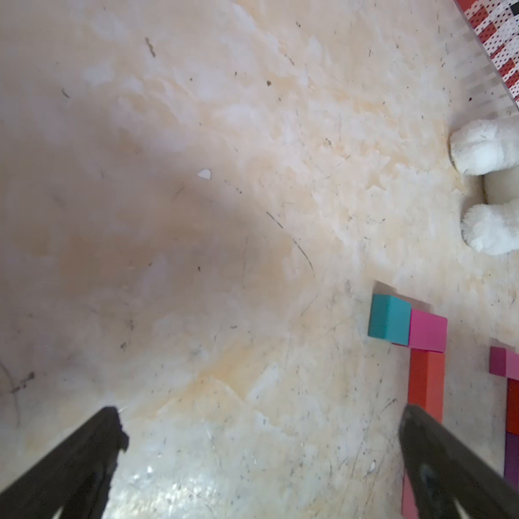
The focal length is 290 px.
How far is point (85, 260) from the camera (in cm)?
11.5
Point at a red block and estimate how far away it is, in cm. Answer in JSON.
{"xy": [425, 395], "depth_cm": 23.1}
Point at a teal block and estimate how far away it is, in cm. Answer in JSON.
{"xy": [390, 312], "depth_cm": 20.7}
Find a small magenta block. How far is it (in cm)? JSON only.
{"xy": [509, 364], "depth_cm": 33.5}
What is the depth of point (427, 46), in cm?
29.0
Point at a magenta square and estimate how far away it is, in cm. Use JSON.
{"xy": [428, 327], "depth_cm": 23.5}
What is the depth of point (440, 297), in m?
0.280
